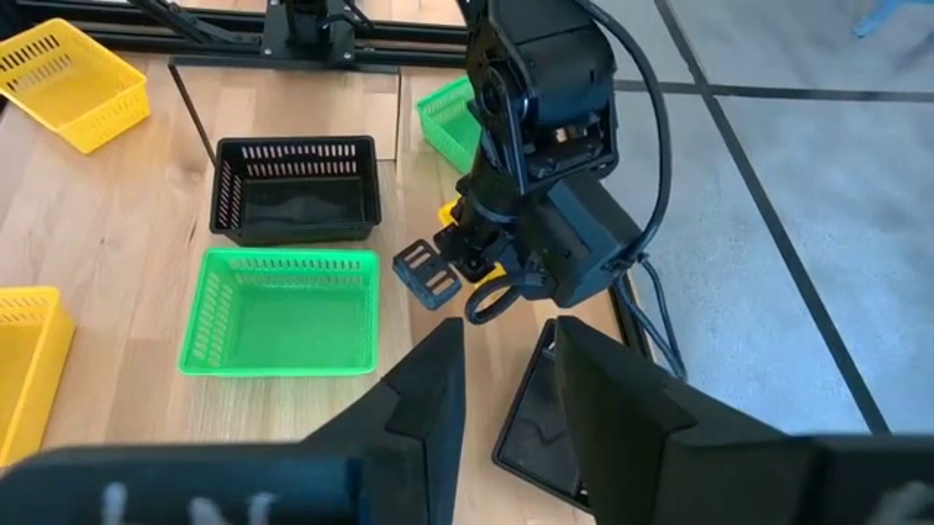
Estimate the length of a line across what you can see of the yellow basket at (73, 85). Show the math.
Real size ≈ 11.8 cm
Edge pixels: (42, 124), (98, 44)
Size in the image = √((98 - 42)² + (124 - 44)²) = 98 px
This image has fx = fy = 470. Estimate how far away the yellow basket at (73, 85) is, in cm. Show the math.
Distance = focal length × real size / size in the image = 470 × 11.8 / 98 = 56.6 cm
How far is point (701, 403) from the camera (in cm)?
6.7
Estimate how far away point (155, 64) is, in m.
0.637
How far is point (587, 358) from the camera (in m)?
0.084
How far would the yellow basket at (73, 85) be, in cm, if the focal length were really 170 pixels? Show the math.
Distance = focal length × real size / size in the image = 170 × 11.8 / 98 = 20.5 cm
